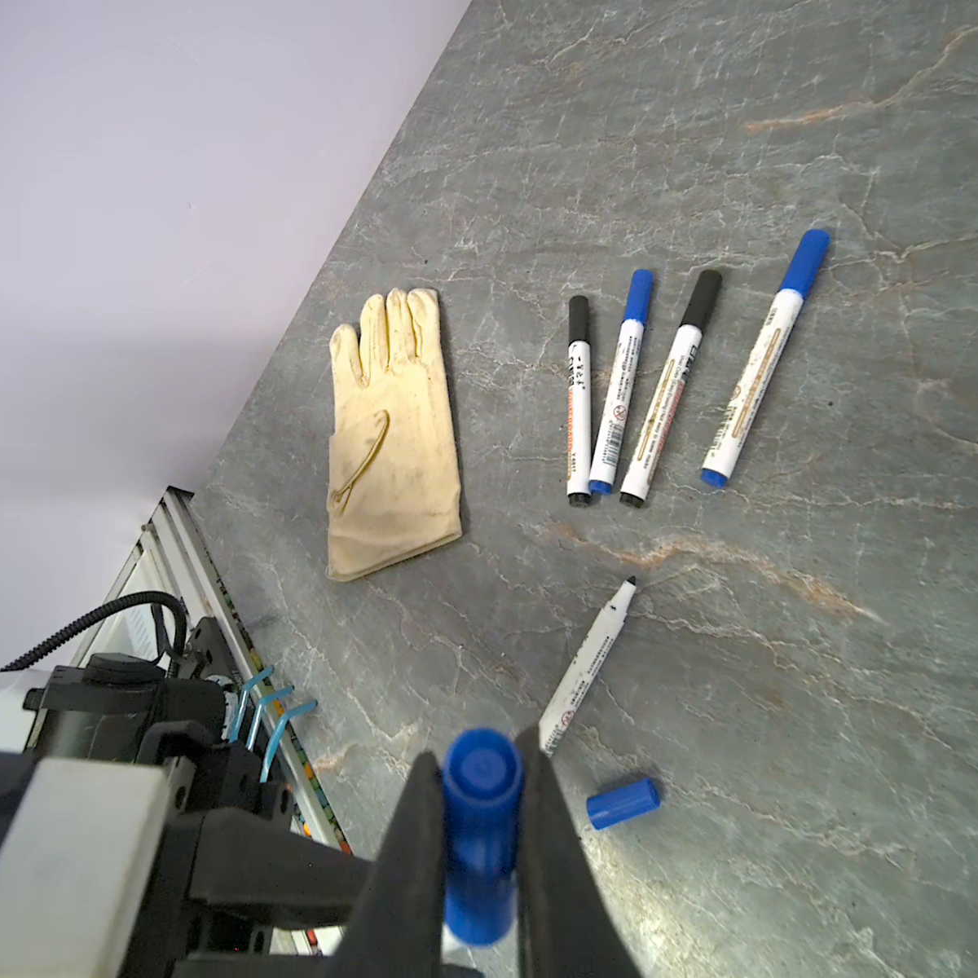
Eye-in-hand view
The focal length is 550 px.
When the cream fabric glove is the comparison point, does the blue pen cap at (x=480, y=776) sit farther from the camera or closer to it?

closer

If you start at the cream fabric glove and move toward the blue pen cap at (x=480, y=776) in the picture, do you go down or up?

down

